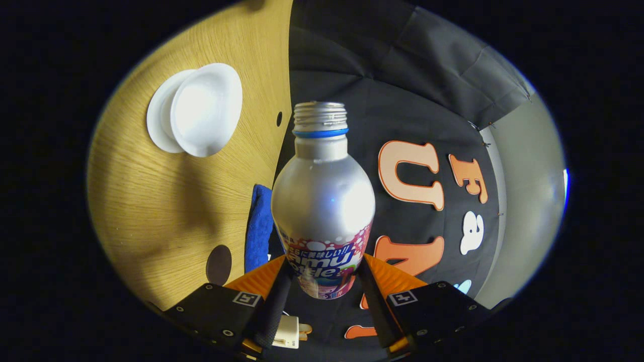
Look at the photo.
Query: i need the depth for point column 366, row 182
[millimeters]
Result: Roughly 87 mm
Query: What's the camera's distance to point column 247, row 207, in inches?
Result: Roughly 14.4 in
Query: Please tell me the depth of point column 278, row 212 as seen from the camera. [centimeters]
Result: Roughly 8.5 cm
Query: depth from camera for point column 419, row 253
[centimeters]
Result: Roughly 44.4 cm
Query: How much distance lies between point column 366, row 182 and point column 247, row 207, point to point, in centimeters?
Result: Roughly 35.4 cm
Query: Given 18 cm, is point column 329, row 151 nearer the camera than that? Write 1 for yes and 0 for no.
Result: 1
